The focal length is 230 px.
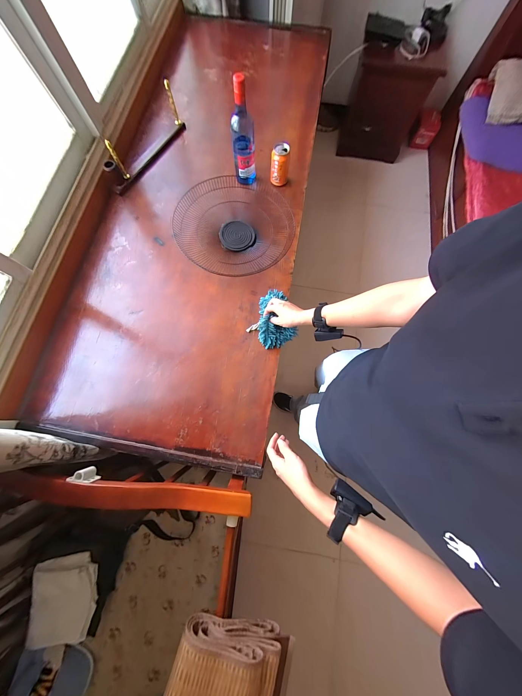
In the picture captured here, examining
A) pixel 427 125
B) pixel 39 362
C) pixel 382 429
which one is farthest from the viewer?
pixel 427 125

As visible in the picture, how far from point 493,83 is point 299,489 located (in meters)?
2.648

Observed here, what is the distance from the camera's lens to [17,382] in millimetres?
699

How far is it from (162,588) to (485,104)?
3.080m

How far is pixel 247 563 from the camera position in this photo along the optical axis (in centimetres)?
124.1

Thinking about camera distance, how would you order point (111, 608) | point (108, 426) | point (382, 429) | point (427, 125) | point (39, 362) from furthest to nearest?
1. point (427, 125)
2. point (111, 608)
3. point (39, 362)
4. point (108, 426)
5. point (382, 429)

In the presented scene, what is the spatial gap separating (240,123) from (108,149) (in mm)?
468

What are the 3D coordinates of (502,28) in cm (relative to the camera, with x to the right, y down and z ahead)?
(151.6, -200.2, 143.1)

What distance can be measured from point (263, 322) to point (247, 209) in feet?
1.491

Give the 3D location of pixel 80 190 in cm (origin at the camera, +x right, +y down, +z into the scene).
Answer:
(-61.7, -53.7, 77.8)

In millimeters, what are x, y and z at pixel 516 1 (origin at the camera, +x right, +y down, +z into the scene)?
(1526, -2066, 1361)

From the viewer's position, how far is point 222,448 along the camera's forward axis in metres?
0.654

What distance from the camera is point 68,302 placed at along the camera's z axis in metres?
0.790

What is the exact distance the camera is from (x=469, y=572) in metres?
0.168

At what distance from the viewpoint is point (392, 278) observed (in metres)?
2.141

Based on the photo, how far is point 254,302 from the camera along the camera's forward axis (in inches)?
30.02

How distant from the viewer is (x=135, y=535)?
90.7 cm

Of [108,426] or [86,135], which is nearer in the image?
[108,426]

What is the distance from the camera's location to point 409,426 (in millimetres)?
265

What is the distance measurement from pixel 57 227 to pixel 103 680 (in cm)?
151.3

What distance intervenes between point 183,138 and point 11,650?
1.982 meters

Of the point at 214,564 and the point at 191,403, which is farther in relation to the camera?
the point at 214,564

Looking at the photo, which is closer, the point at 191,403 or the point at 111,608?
the point at 191,403
